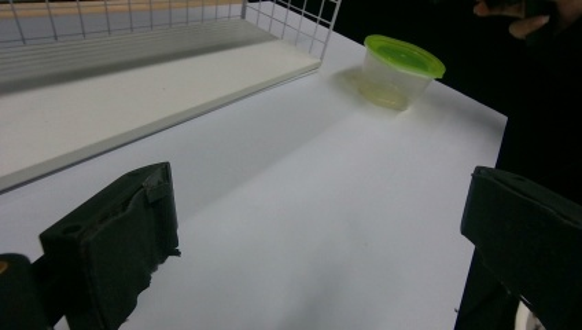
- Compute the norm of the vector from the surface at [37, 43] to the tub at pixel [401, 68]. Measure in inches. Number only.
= 14.4
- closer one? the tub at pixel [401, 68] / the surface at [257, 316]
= surface at [257, 316]
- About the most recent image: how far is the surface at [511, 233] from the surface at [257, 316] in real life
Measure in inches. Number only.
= 5.2
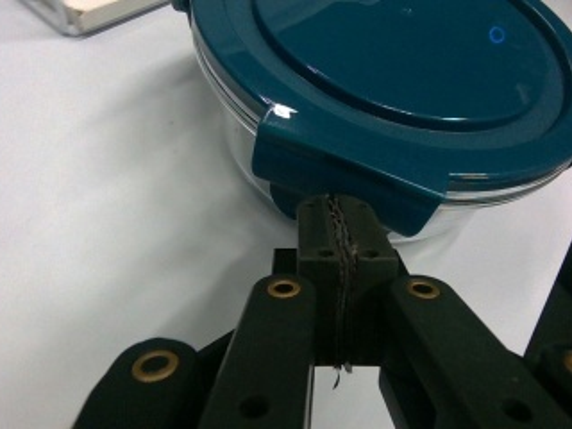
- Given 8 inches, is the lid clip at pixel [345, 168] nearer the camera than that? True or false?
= true
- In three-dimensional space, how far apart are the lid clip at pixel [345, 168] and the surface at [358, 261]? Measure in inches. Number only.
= 1.1
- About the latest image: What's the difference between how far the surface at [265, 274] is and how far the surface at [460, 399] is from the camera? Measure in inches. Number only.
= 4.0
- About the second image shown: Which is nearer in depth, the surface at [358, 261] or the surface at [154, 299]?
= surface at [358, 261]
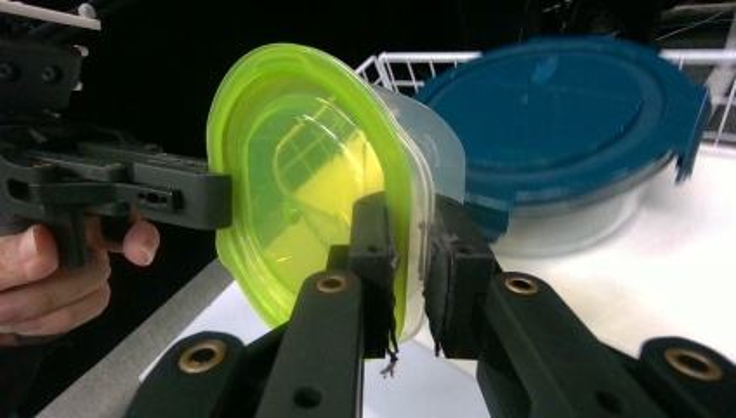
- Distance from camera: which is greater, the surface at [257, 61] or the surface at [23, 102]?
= surface at [23, 102]
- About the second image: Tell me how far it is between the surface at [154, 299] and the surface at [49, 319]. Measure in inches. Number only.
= 1.3
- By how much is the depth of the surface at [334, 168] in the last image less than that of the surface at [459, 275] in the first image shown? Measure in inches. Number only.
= 3.7
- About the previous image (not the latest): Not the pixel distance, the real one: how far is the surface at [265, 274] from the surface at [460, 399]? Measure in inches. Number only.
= 4.2
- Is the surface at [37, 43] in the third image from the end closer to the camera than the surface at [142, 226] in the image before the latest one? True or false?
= false
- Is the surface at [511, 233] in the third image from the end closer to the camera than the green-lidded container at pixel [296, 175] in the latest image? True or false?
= true
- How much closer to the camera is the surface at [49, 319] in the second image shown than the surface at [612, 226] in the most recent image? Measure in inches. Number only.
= 3.3
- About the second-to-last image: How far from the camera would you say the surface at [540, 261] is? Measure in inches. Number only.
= 6.8
